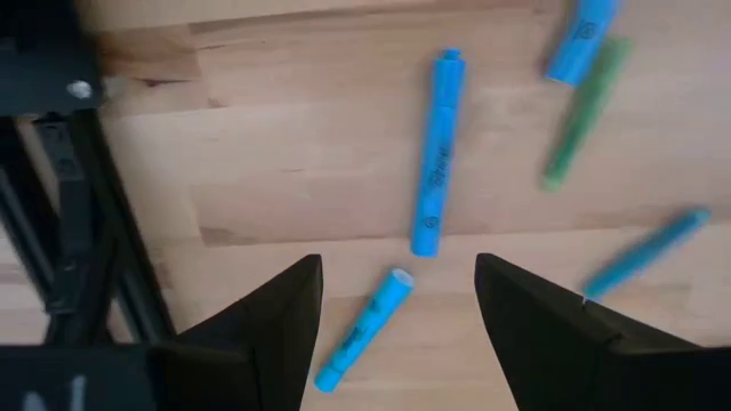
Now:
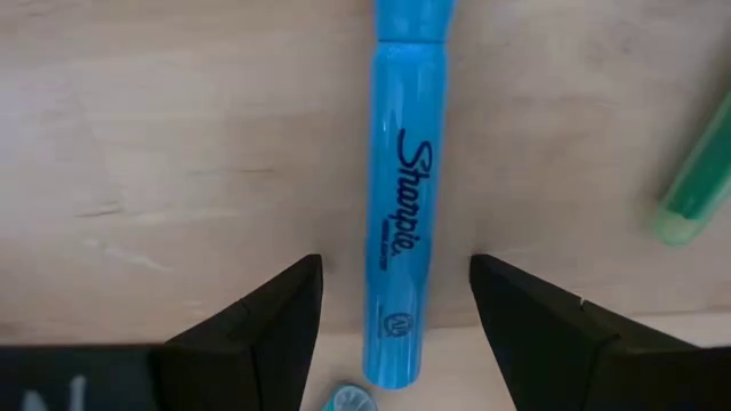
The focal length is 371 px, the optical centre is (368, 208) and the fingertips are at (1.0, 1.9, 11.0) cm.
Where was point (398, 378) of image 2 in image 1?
[430, 249]
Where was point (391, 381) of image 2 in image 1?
[424, 251]
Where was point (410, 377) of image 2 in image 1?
[435, 251]
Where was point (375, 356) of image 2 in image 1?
[417, 239]
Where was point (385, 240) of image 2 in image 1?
[427, 183]
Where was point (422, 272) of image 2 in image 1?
[441, 200]
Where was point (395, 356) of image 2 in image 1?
[429, 237]
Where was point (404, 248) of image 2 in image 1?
[437, 186]
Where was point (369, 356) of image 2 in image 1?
[416, 238]
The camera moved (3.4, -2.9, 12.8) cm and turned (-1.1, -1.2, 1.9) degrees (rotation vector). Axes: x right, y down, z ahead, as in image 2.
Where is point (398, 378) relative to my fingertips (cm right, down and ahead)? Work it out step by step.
In image 1: (430, 249)
Lens distortion: small
Without the rotation = (430, 249) rotated by (1.1, 1.2, -1.9) degrees = (439, 240)
Disparity in y = 240 - 378 = -138 px
Pixels from centre = 240 - 208 = 32 px
Depth = (focal length * move down - pixels from centre * move ahead) / disparity = (371 * (-2.9) - 32 * 12.8) / (-138) = (-1075.9 - 409.6) / (-138) = -1485.5 / (-138) = 10.8 cm
Right of the camera = (x - centre x) * depth / focal length = (398 - 368) * 10.8 / 371 = 0.9 cm
Down from the camera = (y - centre y) * depth / focal length = (378 - 208) * 10.8 / 371 = 4.9 cm
Offset = (right, down, depth) - fingertips = (0.9, 4.9, 10.8) - (1.0, 1.9, 11.0) = (-0.1, 3.0, -0.2) cm
If I closed now, would that point be between the fingertips? no
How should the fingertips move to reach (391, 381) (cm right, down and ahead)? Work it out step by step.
In image 1: (424, 251)
Lens distortion: small
Without the rotation = (424, 251) rotated by (1.1, 1.2, -1.9) degrees = (433, 242)
Disparity in y = 242 - 381 = -139 px
Pixels from centre = 242 - 208 = 34 px
Depth = (focal length * move down - pixels from centre * move ahead) / disparity = (371 * (-2.9) - 34 * 12.8) / (-139) = (-1075.9 - 435.2) / (-139) = -1511.1 / (-139) = 10.9 cm
Right of the camera = (x - centre x) * depth / focal length = (391 - 368) * 10.9 / 371 = 0.7 cm
Down from the camera = (y - centre y) * depth / focal length = (381 - 208) * 10.9 / 371 = 5.1 cm
Offset = (right, down, depth) - fingertips = (0.7, 5.1, 10.9) - (1.0, 1.9, 11.0) = (-0.3, 3.2, -0.1) cm
If I closed now, would that point be between the fingertips? no
